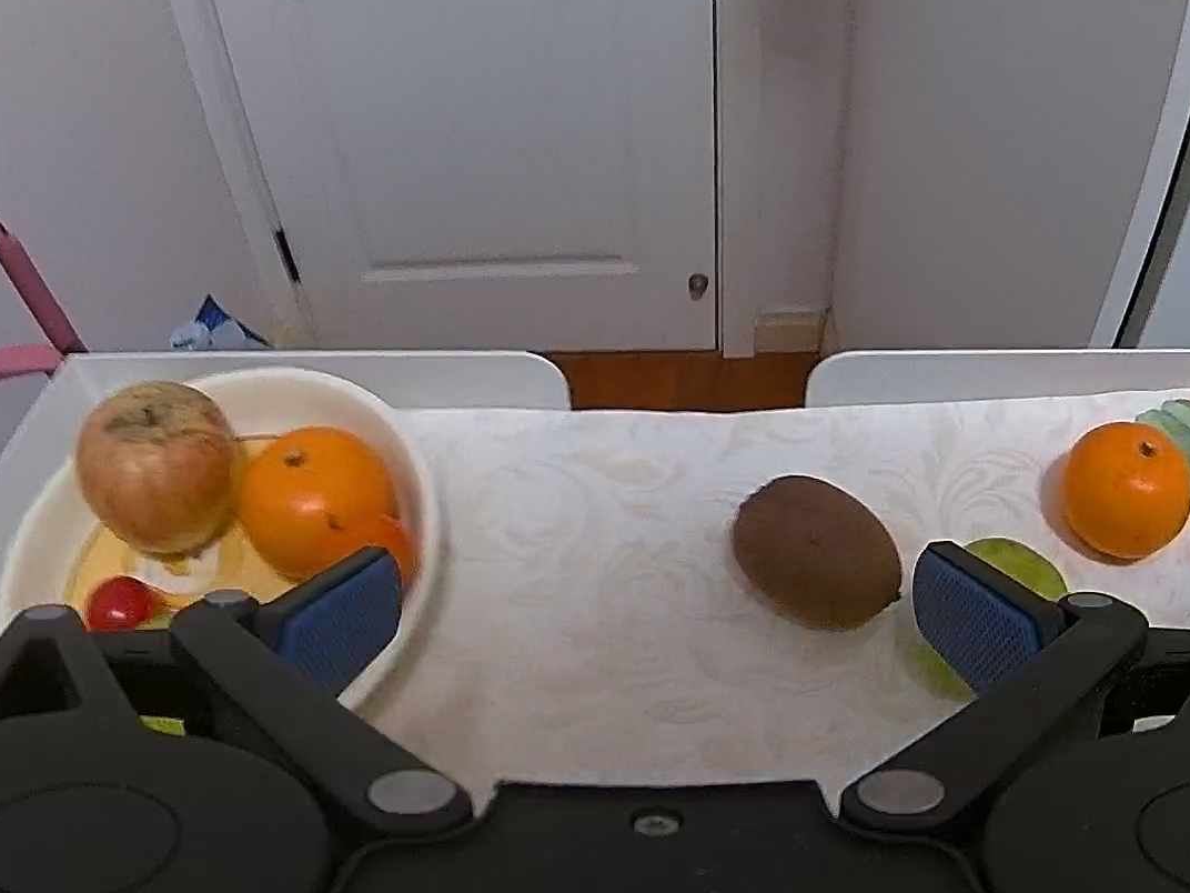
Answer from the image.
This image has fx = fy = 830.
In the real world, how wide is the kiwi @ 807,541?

6.2 cm.

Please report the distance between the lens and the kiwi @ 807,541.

28.0 cm.

